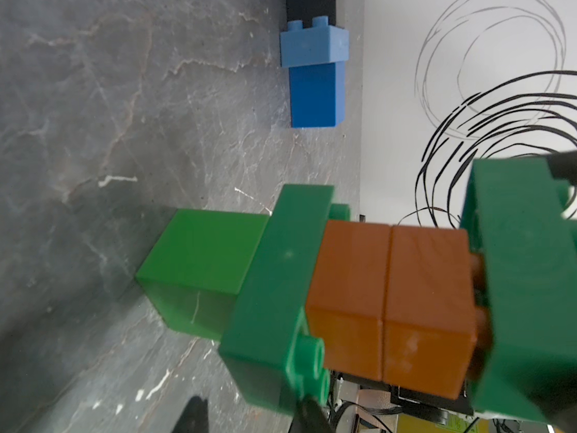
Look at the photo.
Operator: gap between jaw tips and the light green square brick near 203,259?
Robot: 1.7 inches
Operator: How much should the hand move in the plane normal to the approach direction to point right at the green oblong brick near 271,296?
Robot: 0.2 inches to the right / 1.1 inches up
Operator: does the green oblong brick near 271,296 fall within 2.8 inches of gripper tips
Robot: yes
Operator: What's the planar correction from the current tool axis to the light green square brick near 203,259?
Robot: 0.6 inches to the left / 1.0 inches up
